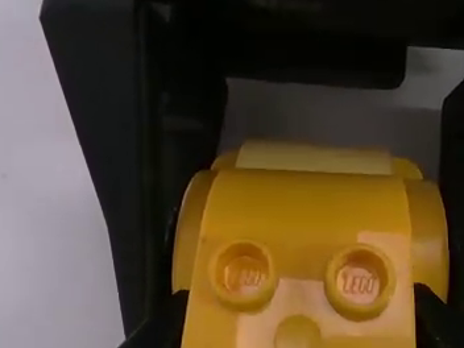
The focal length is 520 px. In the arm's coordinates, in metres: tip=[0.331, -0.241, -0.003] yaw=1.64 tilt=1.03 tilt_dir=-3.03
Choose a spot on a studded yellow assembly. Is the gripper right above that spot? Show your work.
Studded yellow assembly: at (301, 336)
Where the gripper would land: (301, 315)
Offset right in the picture ≈ 0.002 m
Offset up in the picture ≈ -0.006 m
Picture right, in the arm's axes = (cos(yaw), sin(yaw)) = (cos(1.64), sin(1.64)) = (-0.069, 0.998)
Picture up, in the arm's axes = (-sin(yaw), cos(yaw)) = (-0.998, -0.069)
Move = offset right × picture right + offset up × picture up = 0.002 × (-0.069, 0.998) + (-0.006) × (-0.998, -0.069) = (0.006, 0.002) m
New position = tip + move = (0.331, -0.241) + (0.006, 0.002) = (0.337, -0.239) m
Distance to move = √(0.006² + 0.002²) = 0.006 m
Lined up (within 0.02 m)? 0.006 < 0.02, so yes
